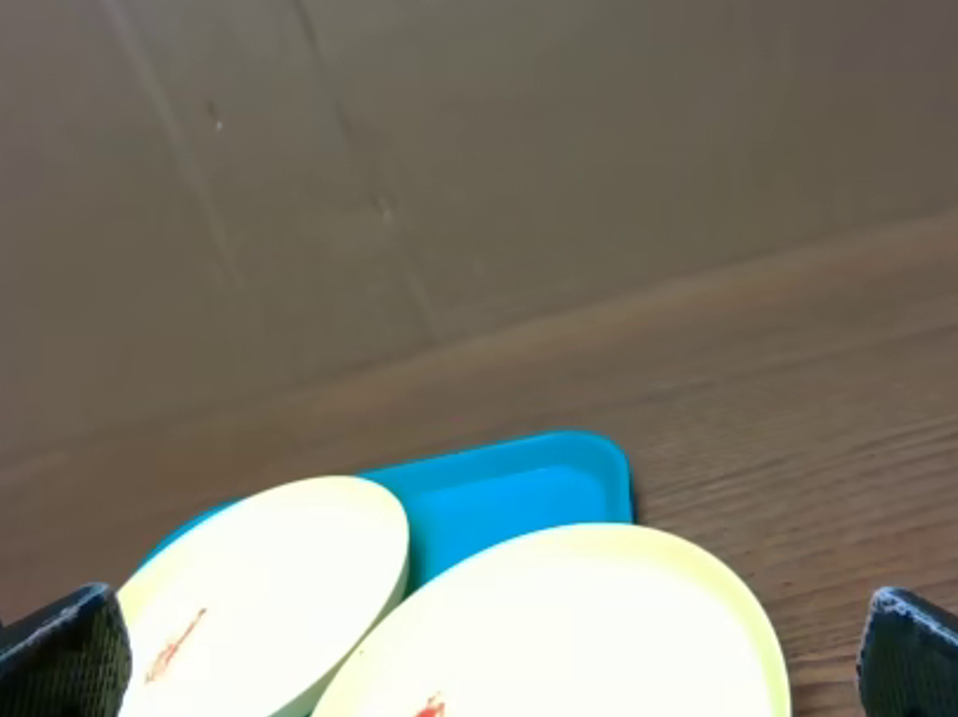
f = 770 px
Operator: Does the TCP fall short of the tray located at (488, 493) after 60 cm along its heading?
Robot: no
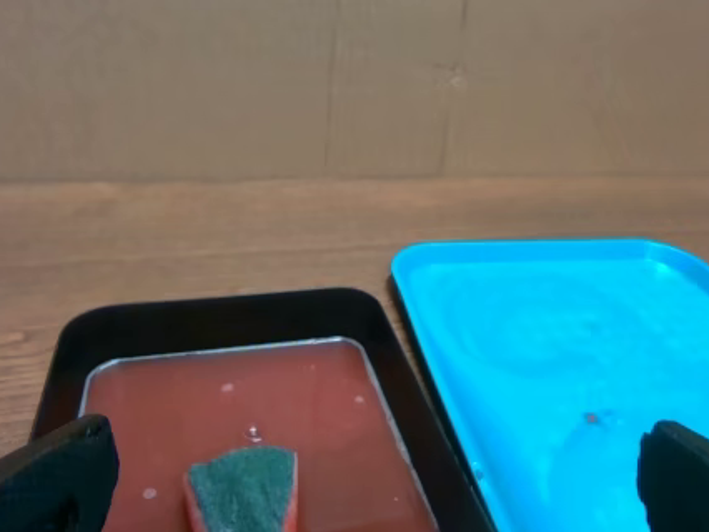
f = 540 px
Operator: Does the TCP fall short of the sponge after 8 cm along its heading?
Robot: yes
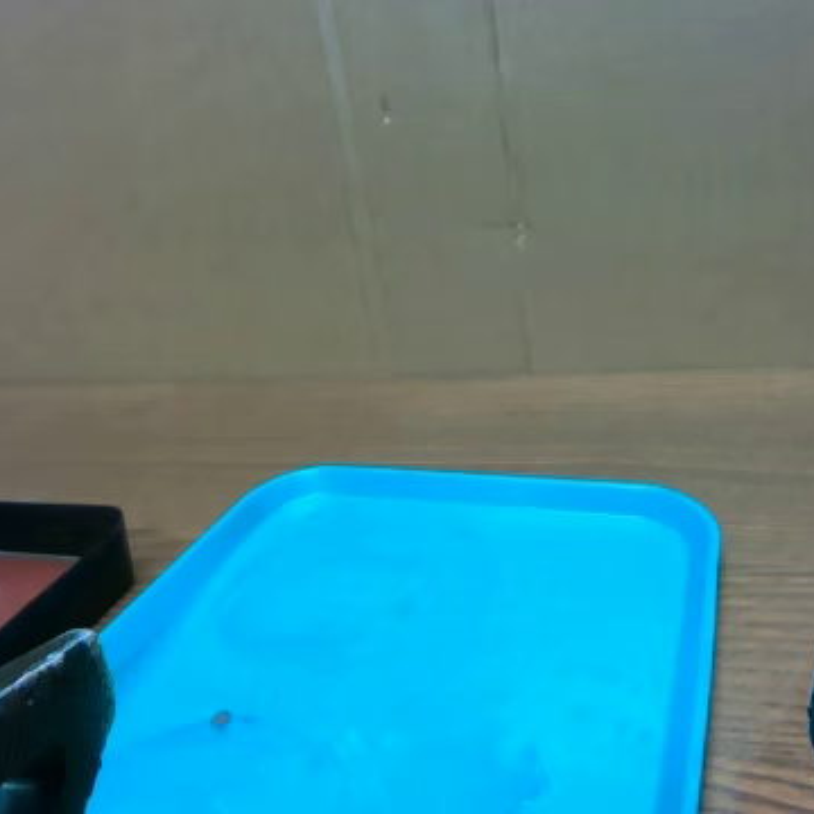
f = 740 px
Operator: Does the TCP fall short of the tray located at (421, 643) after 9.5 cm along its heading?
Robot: yes
